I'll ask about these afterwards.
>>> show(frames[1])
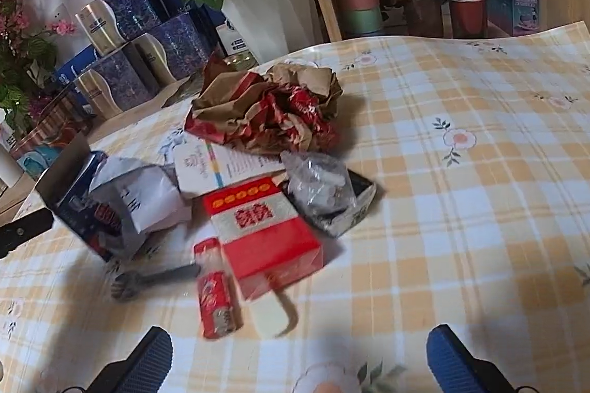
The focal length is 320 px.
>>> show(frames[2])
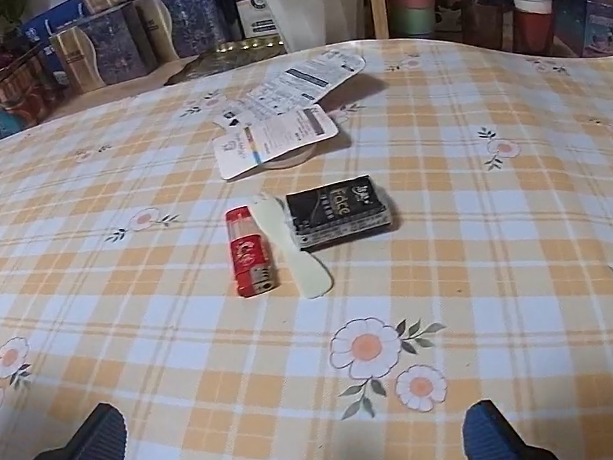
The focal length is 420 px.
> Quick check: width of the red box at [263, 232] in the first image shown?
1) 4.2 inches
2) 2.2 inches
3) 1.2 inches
2
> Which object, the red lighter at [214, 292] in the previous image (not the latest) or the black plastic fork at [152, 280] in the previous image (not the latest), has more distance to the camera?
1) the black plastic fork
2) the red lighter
1
